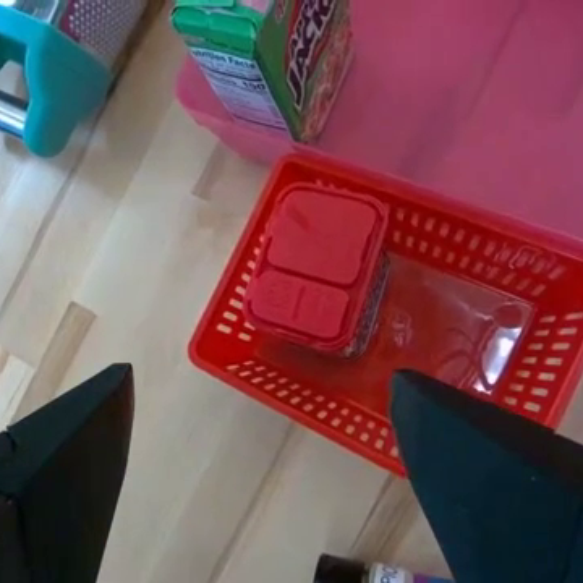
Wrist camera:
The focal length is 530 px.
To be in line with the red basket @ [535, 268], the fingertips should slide 0.129 m right.
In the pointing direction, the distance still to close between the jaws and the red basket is 0.121 m.
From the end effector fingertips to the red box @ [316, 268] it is 0.111 m.
